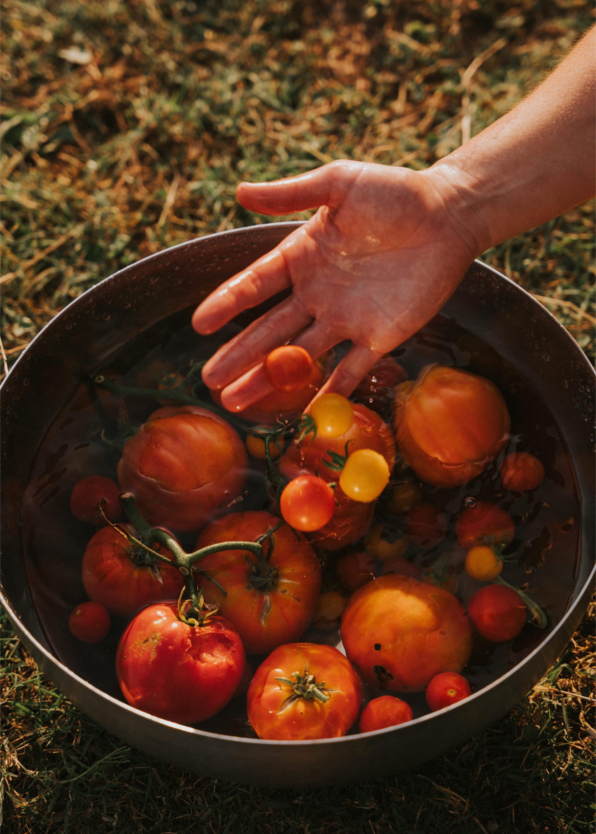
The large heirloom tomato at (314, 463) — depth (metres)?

About 0.616 m

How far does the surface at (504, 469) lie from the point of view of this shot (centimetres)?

About 62.1 cm

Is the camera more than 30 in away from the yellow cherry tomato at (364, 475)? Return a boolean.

False

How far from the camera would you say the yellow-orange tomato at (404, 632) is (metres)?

About 0.551 m

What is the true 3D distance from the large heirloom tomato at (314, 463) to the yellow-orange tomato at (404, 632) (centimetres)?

About 11.9 cm

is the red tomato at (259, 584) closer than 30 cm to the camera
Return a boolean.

False

